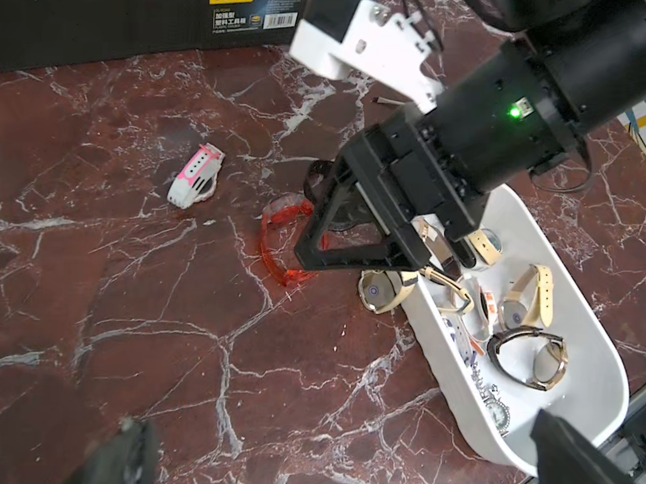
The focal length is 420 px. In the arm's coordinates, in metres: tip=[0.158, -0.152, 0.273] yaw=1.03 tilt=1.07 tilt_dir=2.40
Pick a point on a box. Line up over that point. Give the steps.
Box: pixel (582, 337)
Spot straight below the gripper: (219, 468)
Error right in the image ≈ 0.328 m
Error up in the image ≈ 0.103 m
Image right, in the arm's axes = (cos(yaw), sin(yaw)) = (cos(1.03), sin(1.03)) = (0.515, 0.857)
Image up, in the arm's axes = (-sin(yaw), cos(yaw)) = (-0.857, 0.515)
Move = error right · image right + error up · image up = 0.328 · (0.515, 0.857) + 0.103 · (-0.857, 0.515) = (0.081, 0.334) m
New position = tip + move = (0.158, -0.152) + (0.081, 0.334) = (0.239, 0.182) m
Distance to move = √(0.081² + 0.334²) = 0.344 m
Lined up before the move (within 0.02 m)? 0.344 ≥ 0.02, so no
